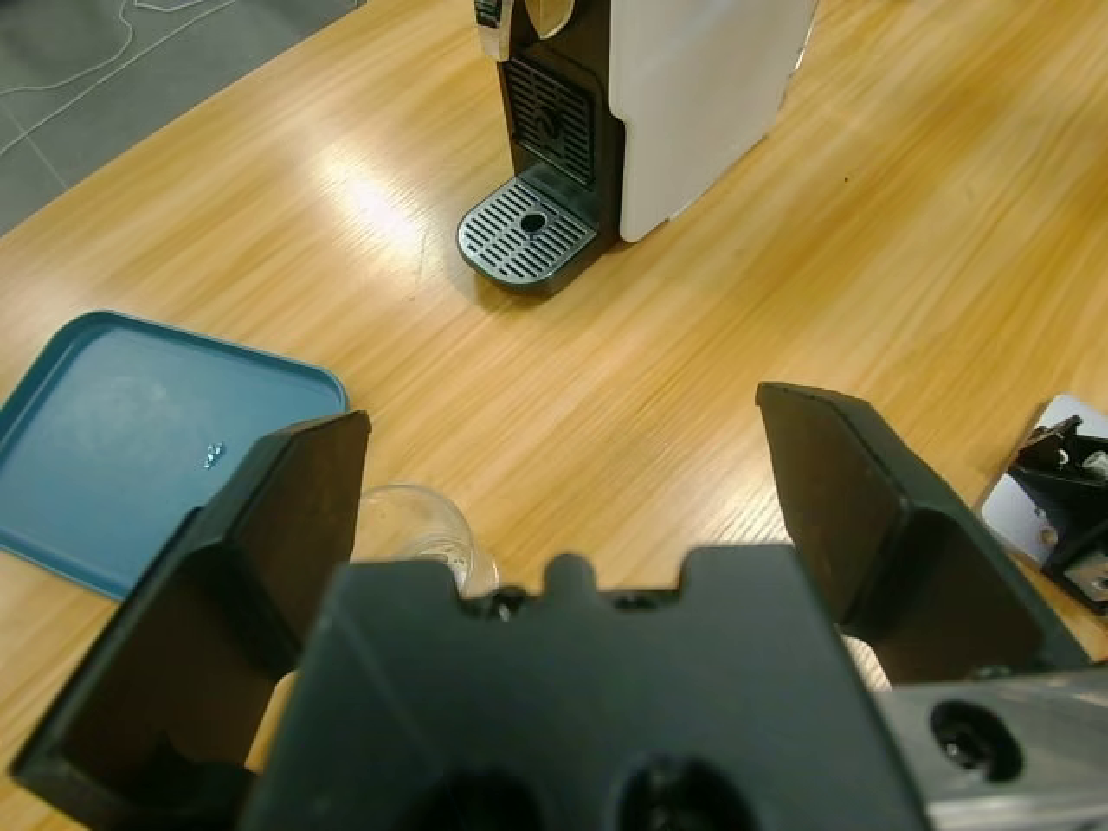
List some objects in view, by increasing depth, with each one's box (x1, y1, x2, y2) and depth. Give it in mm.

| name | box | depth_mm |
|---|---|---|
| black metal device | [14, 384, 1108, 831] | 84 |
| coffee machine | [457, 0, 815, 294] | 274 |
| black metal device | [1008, 416, 1108, 615] | 274 |
| blue tray | [0, 312, 348, 599] | 341 |
| black metal device | [457, 0, 625, 294] | 361 |

